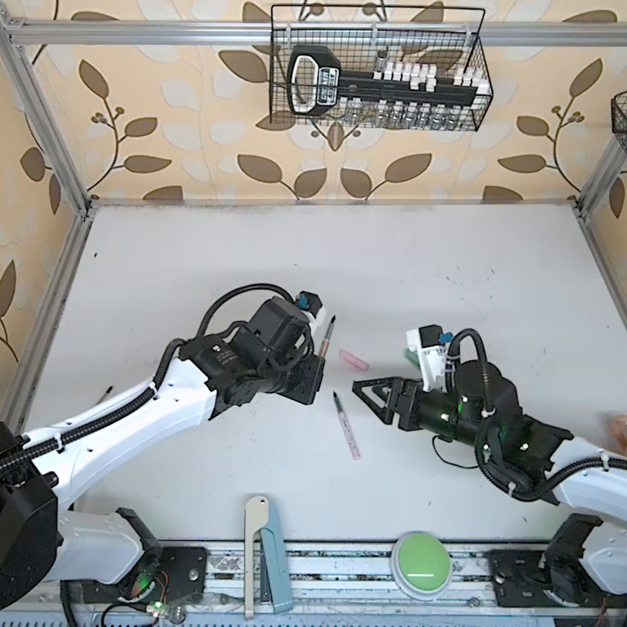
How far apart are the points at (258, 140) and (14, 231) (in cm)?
51.3
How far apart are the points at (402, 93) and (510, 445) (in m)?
0.532
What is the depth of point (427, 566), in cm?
74.3
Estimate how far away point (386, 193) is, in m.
1.232
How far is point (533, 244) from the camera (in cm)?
116.0
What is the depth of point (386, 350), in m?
0.983
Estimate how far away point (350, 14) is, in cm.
92.1
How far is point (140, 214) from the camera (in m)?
1.219
